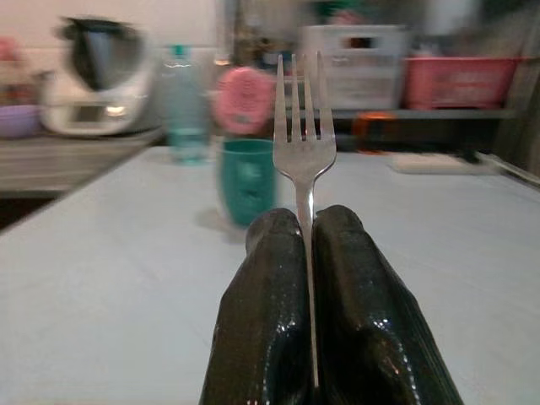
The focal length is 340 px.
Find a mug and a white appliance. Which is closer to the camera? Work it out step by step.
Mug: at (246, 172), depth ≈ 35.8 cm
White appliance: at (102, 94), depth ≈ 92.9 cm
Comparison: 35.8 < 92.9
Closer to the camera: mug
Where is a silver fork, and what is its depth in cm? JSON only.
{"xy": [302, 158], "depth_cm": 12.4}
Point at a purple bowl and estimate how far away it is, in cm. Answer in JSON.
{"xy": [19, 120], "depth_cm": 90.1}
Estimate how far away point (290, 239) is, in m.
0.077
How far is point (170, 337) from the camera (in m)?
0.245
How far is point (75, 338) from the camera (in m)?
0.244
